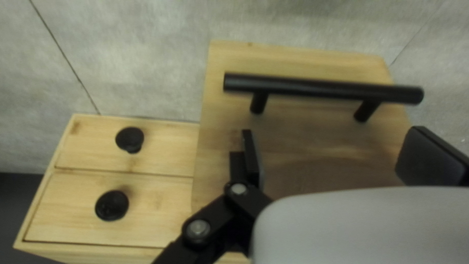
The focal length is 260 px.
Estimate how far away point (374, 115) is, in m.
0.197
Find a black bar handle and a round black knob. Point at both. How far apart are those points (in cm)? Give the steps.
Black bar handle: at (322, 89), depth ≈ 16.9 cm
Round black knob: at (112, 205), depth ≈ 25.6 cm
Difference across the image ≈ 20.0 cm
Depth difference = 25.6 − 16.9 = 8.7 cm
Straight-line distance = √(difference across the image² + depth difference²) = √(20.0² + 8.7²) = 21.8 cm
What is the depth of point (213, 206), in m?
0.108
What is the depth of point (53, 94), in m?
0.301
